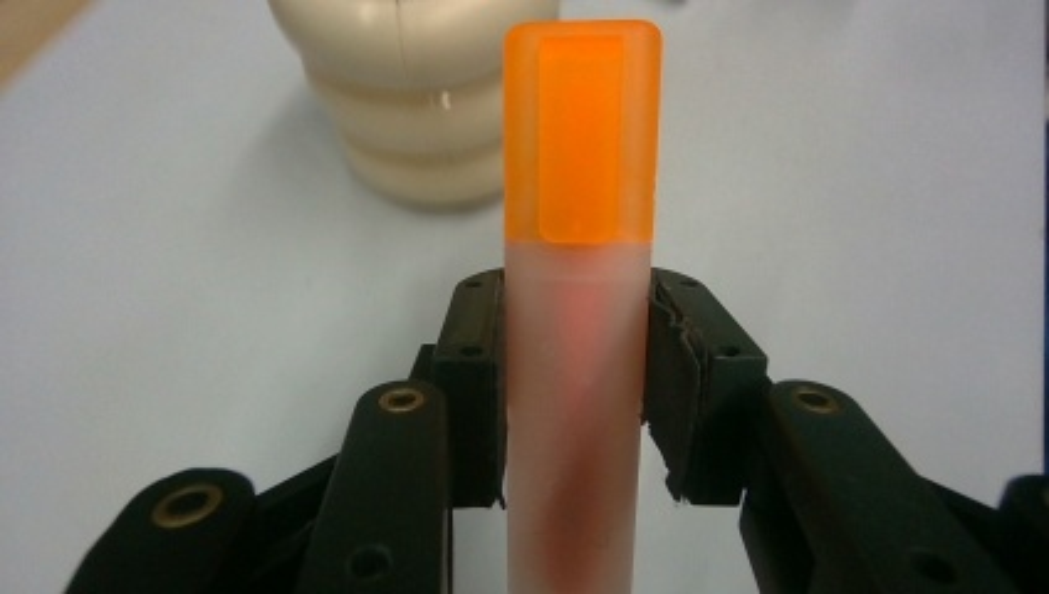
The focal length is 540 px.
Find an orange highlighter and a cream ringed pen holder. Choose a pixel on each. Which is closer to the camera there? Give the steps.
Orange highlighter: at (580, 75), depth ~ 7.3 cm
Cream ringed pen holder: at (402, 55), depth ~ 16.5 cm
Depths: 7.3 < 16.5
Answer: orange highlighter
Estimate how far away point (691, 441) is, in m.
0.074
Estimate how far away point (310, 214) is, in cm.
24.5
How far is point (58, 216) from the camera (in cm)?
24.8
